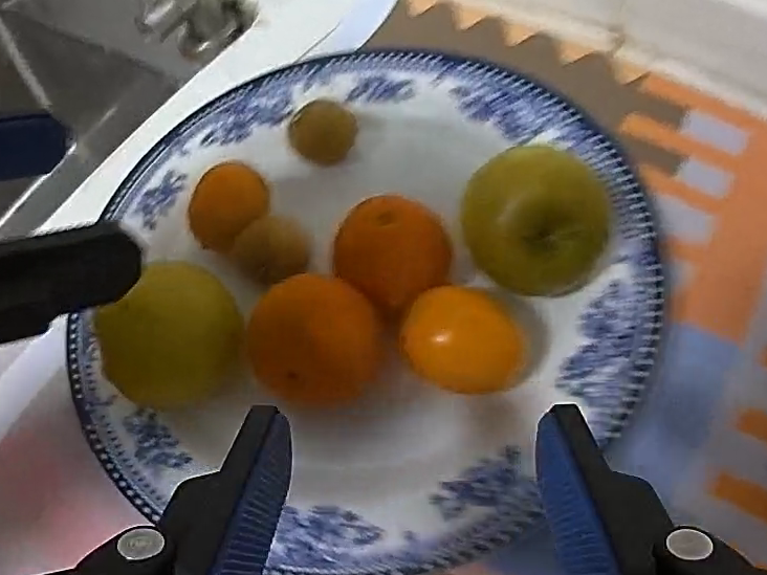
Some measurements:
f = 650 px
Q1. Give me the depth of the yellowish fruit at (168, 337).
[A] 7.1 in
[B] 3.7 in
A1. A

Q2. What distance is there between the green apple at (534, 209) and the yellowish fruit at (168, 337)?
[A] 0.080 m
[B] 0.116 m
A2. B

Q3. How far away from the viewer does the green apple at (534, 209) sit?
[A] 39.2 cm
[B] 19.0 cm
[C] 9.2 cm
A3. B

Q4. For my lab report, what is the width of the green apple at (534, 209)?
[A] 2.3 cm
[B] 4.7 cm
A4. B

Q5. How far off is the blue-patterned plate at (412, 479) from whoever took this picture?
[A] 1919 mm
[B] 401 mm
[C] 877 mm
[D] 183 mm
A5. D

